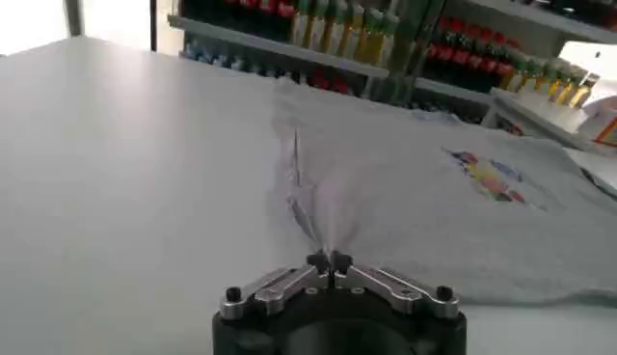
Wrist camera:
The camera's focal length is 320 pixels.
The distance from the spot at pixel (x=412, y=33) to the small ridge @ (x=308, y=208) is 115.2 centimetres.
The distance from the spot at pixel (x=39, y=335) to the spot at pixel (x=529, y=262) is 38.7 centimetres.
The distance from the spot at pixel (x=286, y=179) to the spot at pixel (x=128, y=278) is 17.3 centimetres.
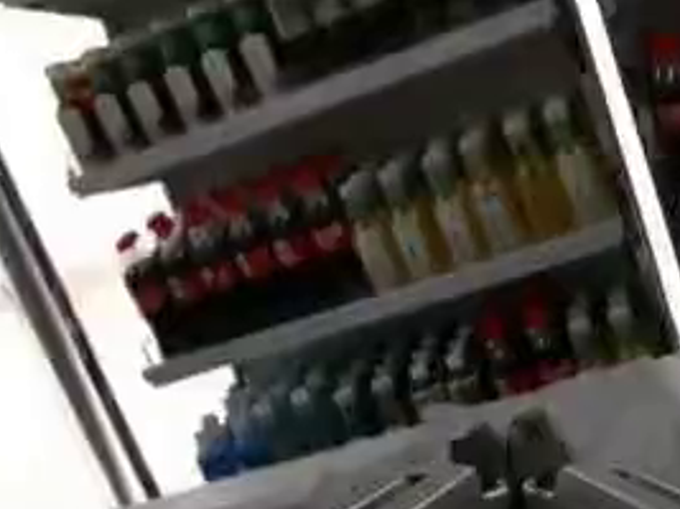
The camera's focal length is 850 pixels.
The distance from the spot at pixel (x=645, y=118) to the spot at pixel (x=515, y=136) is 22.8 centimetres.
The distance from the spot at pixel (x=248, y=215) to the spot at pixel (x=103, y=327) is 105.5 centimetres.
The distance from the spot at pixel (x=171, y=309) to the spot at pixel (x=416, y=36) is 64.7 centimetres.
